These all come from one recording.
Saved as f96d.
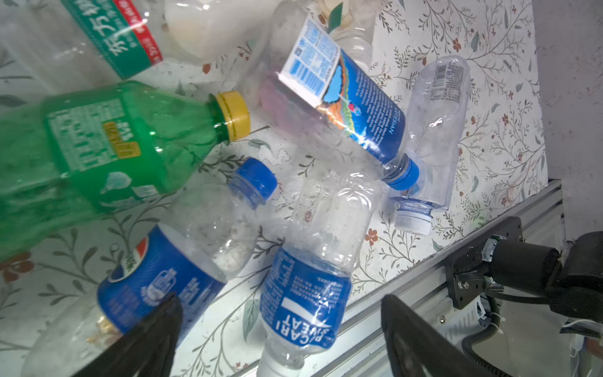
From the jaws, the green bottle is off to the left as seen in the photo.
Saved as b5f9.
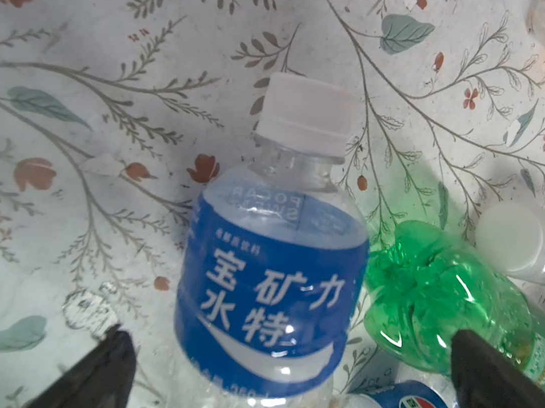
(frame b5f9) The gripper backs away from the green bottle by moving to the left.
